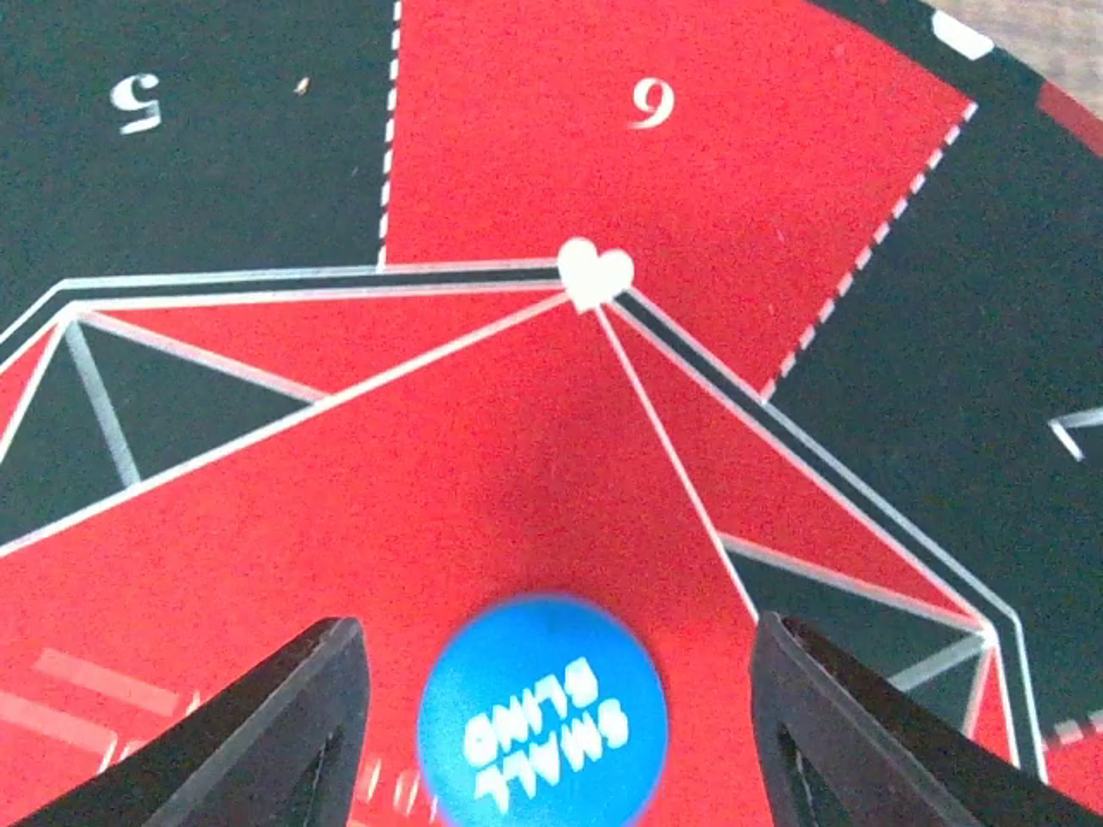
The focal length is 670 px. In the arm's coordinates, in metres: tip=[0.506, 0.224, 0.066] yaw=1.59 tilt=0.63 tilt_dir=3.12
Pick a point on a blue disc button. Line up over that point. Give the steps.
Blue disc button: pixel (542, 722)
Spot straight below the gripper: (552, 625)
Gap right in the image ≈ -0.001 m
Gap up in the image ≈ -0.018 m
Image right, in the arm's axes = (cos(yaw), sin(yaw)) = (cos(1.59), sin(1.59)) = (-0.019, 1.000)
Image up, in the arm's axes = (-sin(yaw), cos(yaw)) = (-1.000, -0.019)
Move = gap right × image right + gap up × image up = -0.001 × (-0.019, 1.000) + (-0.018) × (-1.000, -0.019) = (0.018, -0.001) m
New position = tip + move = (0.506, 0.224) + (0.018, -0.001) = (0.524, 0.223) m
Distance to move = √(0.018² + (-0.001)²) = 0.018 m
Lined up before the move (within 0.02 m)? 0.018 < 0.02, so yes
